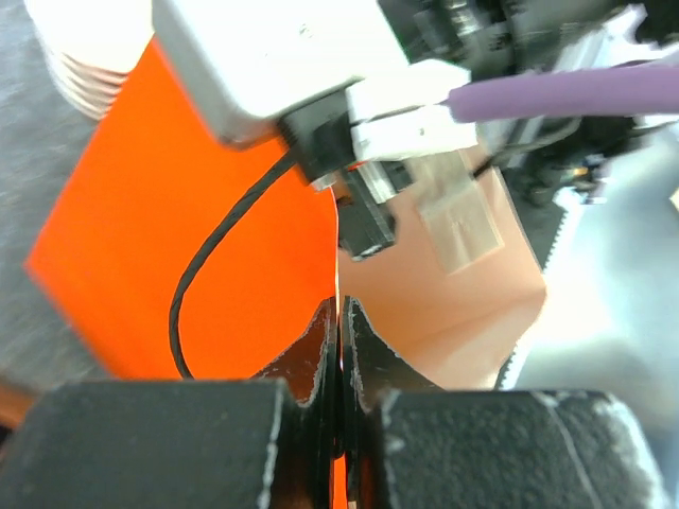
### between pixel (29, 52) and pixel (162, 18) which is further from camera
pixel (29, 52)

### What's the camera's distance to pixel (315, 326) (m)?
0.115

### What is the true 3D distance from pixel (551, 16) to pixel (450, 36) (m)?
0.036

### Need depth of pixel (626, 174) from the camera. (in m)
0.670

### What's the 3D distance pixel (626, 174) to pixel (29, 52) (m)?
0.796

